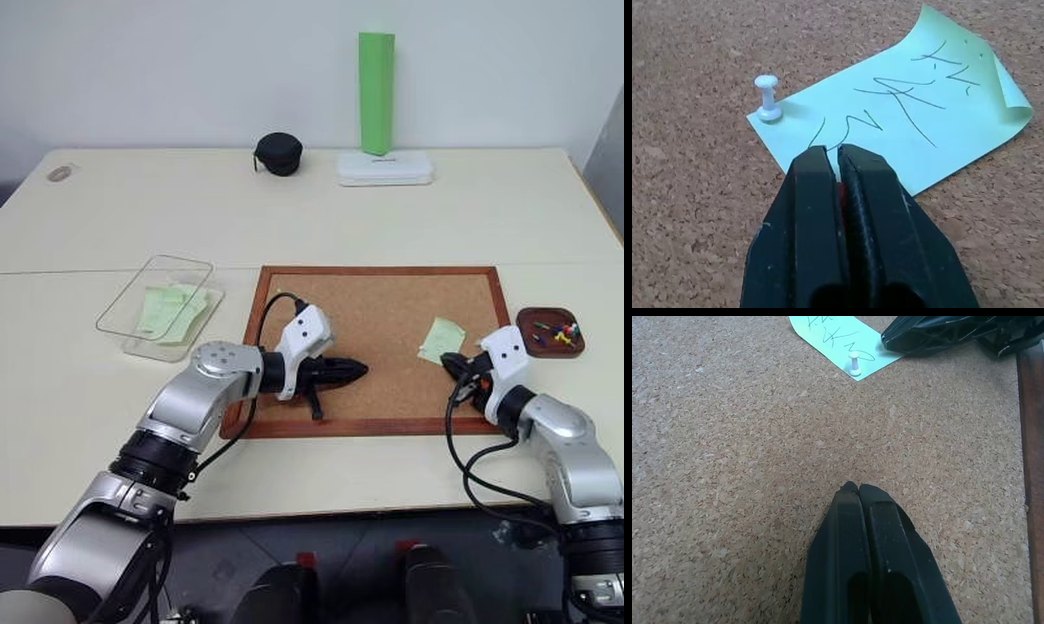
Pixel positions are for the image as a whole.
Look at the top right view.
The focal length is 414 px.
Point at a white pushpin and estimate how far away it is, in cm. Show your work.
Position in the image: (768, 97)
Endpoints: (766, 74), (769, 122)
Size in pixels = √((769 − 766)² + (122 − 74)²) = 48 px
Physical size ≈ 1.5 cm
Depth = focal length × physical size / size in pixels = 414 × 1.5 / 48 = 12.9 cm
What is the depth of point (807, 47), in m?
0.150
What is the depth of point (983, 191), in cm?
10.3
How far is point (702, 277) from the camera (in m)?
0.095
